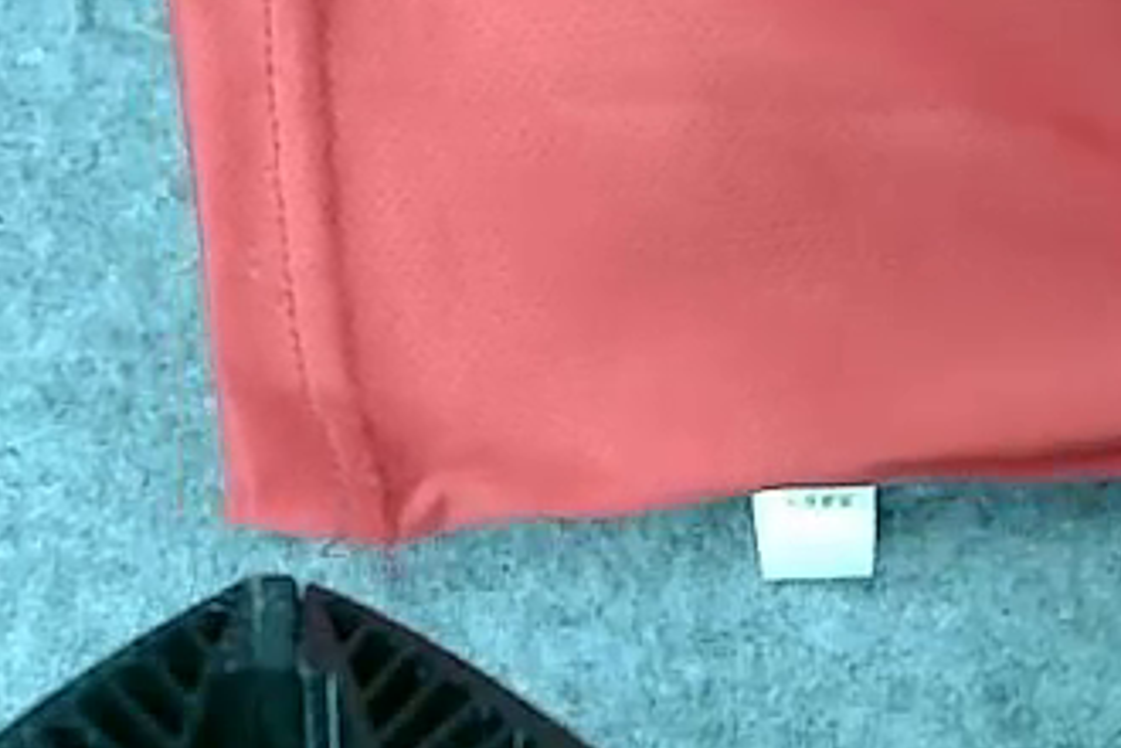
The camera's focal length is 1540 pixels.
Q1. Quick check: width of the small white label (centimeters)? Return JSON.
A1. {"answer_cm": 1.6}

Q2. Please report the distance between the lens and the small white label. Use centimeters. Return JSON.
A2. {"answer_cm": 20.2}

